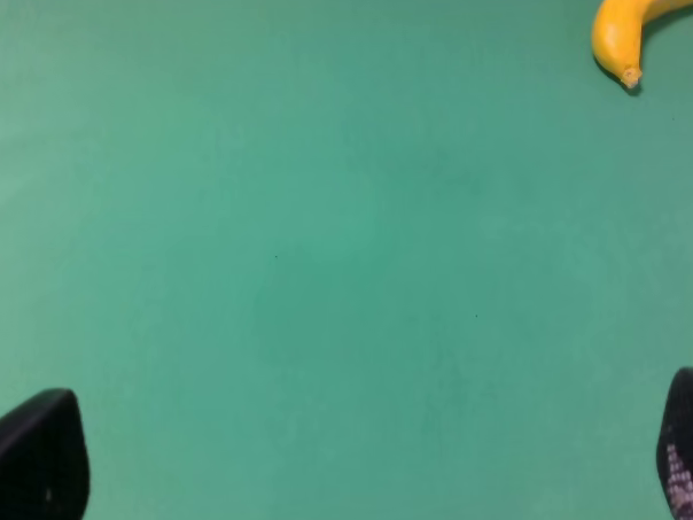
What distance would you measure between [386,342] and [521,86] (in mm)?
221

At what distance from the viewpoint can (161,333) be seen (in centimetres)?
38.1

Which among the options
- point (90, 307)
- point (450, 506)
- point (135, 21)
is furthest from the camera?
point (135, 21)

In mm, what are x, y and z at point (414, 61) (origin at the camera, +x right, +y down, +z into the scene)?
(49, -142, 499)

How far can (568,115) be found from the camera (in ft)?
1.565

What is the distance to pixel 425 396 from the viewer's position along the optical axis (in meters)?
0.370

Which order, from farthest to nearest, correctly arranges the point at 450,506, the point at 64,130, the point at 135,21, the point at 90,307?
the point at 135,21
the point at 64,130
the point at 90,307
the point at 450,506

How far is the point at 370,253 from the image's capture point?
1.359ft

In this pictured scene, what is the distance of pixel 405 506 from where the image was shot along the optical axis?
34.1cm

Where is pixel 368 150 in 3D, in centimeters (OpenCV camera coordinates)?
(1.5, -7.1, 45.5)

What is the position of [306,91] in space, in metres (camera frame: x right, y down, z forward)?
(-0.027, -0.116, 0.480)

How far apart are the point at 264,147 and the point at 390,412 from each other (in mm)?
192

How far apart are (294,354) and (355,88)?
0.662 ft

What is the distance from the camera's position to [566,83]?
0.493 m

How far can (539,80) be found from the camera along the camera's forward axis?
0.493m

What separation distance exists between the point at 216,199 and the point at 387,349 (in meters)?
0.143

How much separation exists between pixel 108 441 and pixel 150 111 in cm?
22.1

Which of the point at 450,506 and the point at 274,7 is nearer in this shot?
the point at 450,506

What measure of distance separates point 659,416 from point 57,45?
45.1cm

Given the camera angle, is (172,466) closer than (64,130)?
Yes

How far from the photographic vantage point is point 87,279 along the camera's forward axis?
397 mm

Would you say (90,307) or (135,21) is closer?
(90,307)

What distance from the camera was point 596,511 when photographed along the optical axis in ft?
1.126
